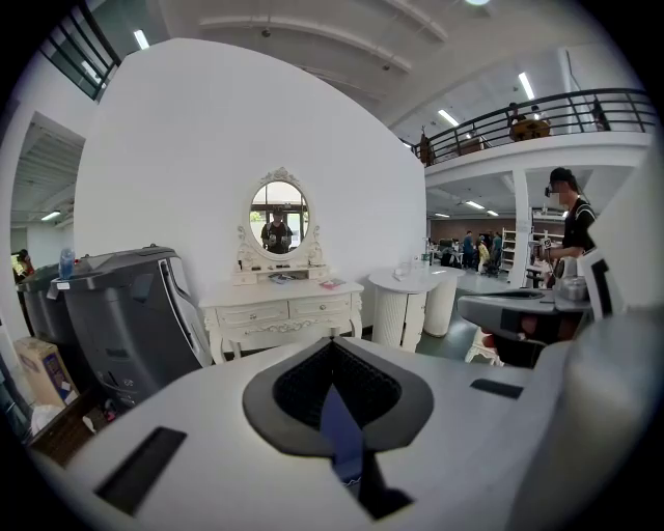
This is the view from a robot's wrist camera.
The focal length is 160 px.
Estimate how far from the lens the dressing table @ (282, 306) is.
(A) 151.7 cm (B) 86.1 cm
(B)
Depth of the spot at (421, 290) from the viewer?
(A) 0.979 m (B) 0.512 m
(A)
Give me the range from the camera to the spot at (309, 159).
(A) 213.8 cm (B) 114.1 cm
(B)
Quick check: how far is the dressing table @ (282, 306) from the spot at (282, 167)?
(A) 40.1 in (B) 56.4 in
(A)
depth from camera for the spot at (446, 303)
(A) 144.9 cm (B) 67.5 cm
(A)
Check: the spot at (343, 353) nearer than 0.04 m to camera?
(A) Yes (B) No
(B)
